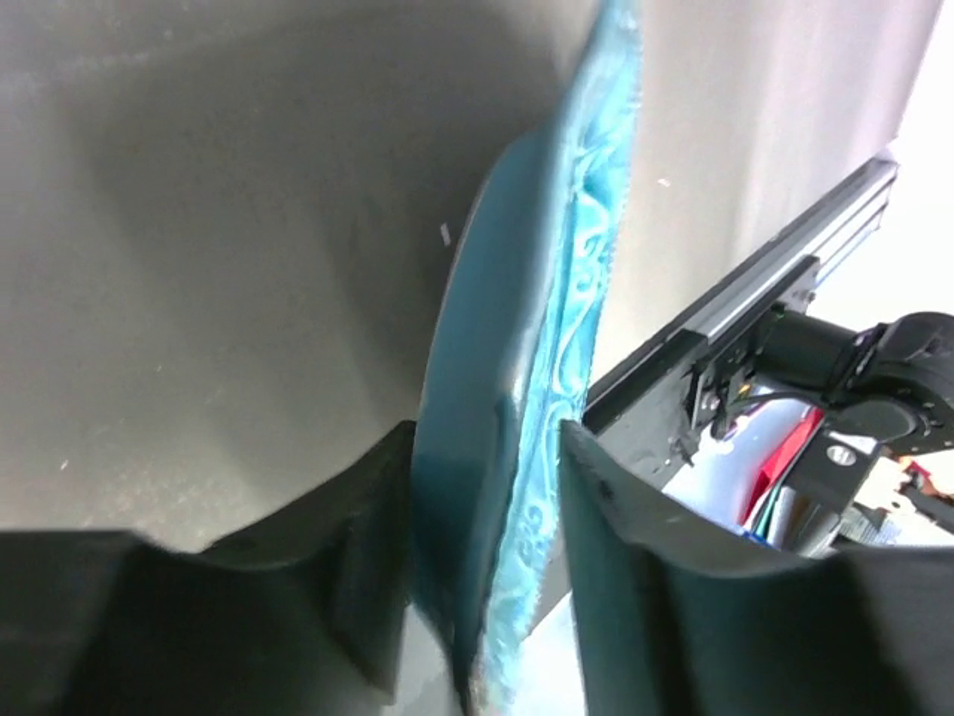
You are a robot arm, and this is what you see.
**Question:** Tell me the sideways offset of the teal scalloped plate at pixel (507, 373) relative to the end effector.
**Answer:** 0.003 metres to the right

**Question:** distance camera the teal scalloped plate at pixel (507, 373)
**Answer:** about 0.110 metres

